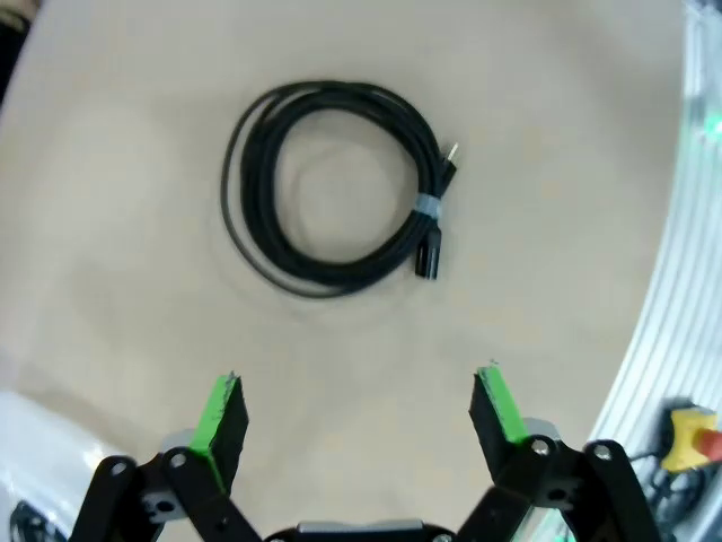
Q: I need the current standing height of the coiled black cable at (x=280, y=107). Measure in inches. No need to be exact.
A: 1
